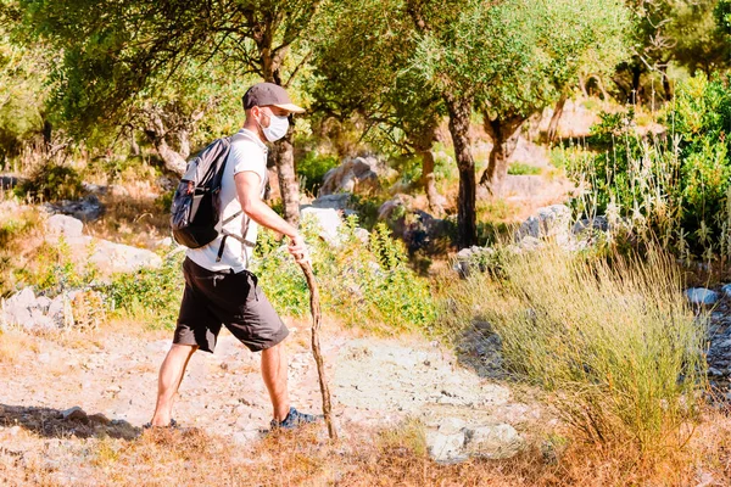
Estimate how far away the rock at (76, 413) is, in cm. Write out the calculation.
Edge pixels: (60, 413), (88, 419)
Actual size ~ 18.2 cm
Apparent size = sqrt((88 - 60)**2 + (419 - 413)**2) = 29 px
Focal length ~ 840 px
Distance = focal length * actual size / apparent size = 840 * 18.2 / 29 = 527.2 cm
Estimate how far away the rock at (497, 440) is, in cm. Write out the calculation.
Edge pixels: (464, 445), (523, 439)
Actual size ~ 32.8 cm
Apparent size = sqrt((523 - 464)**2 + (445 - 439)**2) = 59 px
Distance = focal length * actual size / apparent size = 840 * 32.8 / 59 = 467.0 cm
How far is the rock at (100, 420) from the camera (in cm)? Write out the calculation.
Edge pixels: (89, 415), (111, 421)
Actual size ~ 14.5 cm
Apparent size = sqrt((111 - 89)**2 + (421 - 415)**2) = 23 px
Distance = focal length * actual size / apparent size = 840 * 14.5 / 23 = 529.6 cm
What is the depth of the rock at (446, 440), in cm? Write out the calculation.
Edge pixels: (446, 418), (445, 462)
Actual size ~ 24.6 cm
Apparent size = sqrt((446 - 445)**2 + (462 - 418)**2) = 44 px
Distance = focal length * actual size / apparent size = 840 * 24.6 / 44 = 469.6 cm
